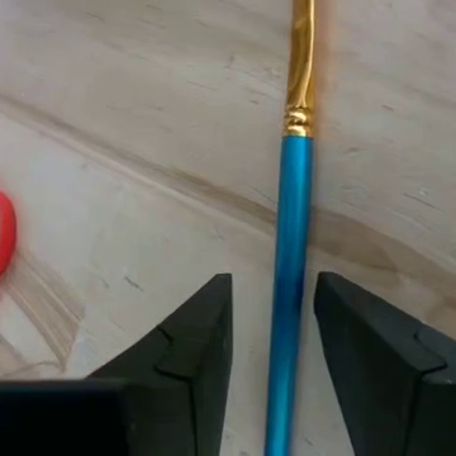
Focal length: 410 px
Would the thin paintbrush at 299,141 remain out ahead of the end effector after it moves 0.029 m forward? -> no
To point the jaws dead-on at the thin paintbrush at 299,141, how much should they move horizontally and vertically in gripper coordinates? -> right 0.004 m; up 0.038 m
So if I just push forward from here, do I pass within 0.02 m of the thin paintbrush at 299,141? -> no
